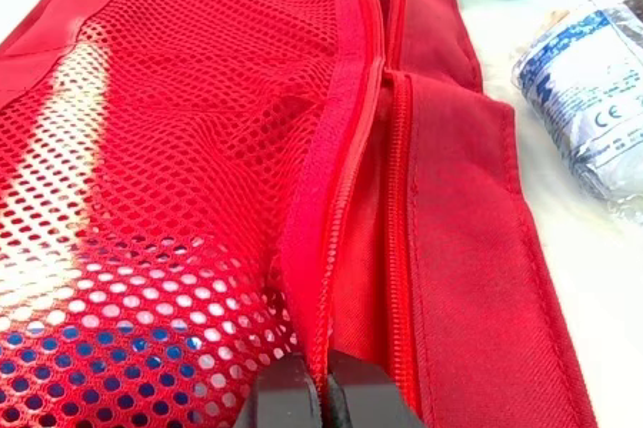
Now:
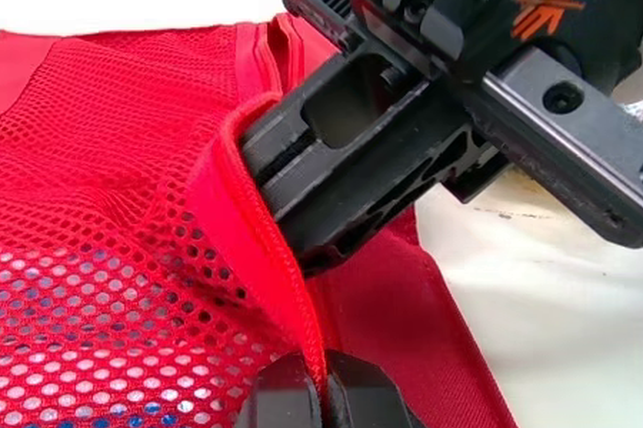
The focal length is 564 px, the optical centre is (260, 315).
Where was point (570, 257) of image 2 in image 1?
out of view
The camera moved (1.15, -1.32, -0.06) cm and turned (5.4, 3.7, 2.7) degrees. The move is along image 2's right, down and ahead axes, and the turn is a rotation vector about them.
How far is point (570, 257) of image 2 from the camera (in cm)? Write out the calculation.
In image 1: out of view, so can't triangulate
Estimated depth ~ 15.9 cm
